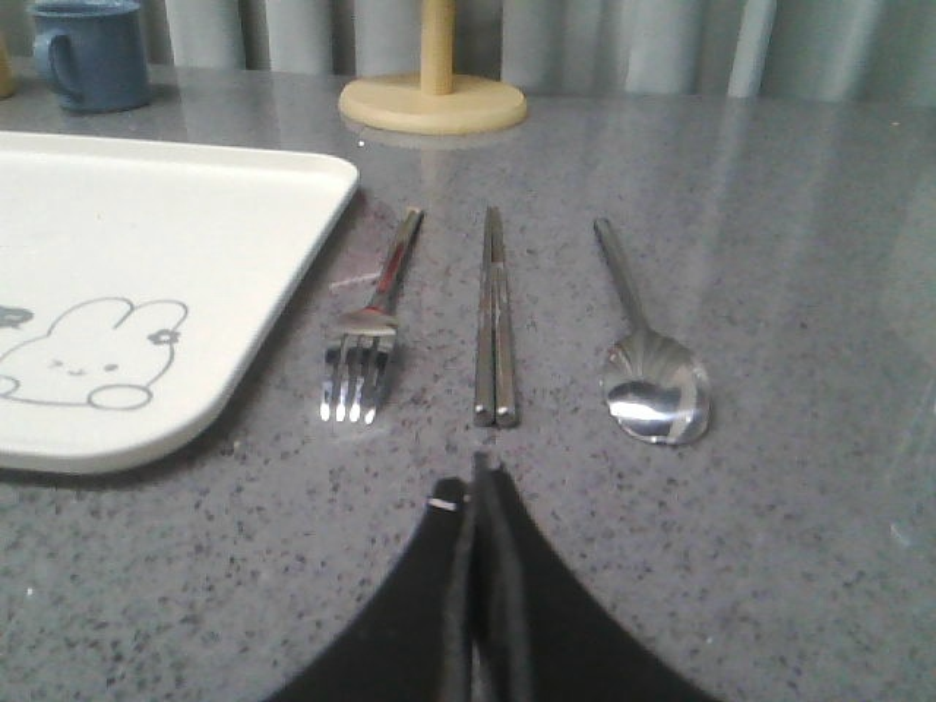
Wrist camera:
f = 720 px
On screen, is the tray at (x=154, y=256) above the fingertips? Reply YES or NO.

YES.

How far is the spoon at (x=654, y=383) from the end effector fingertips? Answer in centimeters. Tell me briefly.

The spoon at (x=654, y=383) is 15.3 centimetres away.

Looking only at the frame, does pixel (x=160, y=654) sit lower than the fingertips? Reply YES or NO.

YES.

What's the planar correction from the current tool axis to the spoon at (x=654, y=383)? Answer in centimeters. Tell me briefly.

The gripper should go 6.3 centimetres right and 3.5 centimetres down.

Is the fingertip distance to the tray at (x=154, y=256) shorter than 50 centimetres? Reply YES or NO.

YES

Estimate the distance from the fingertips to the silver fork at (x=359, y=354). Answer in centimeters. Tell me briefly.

I estimate 14.3 centimetres.

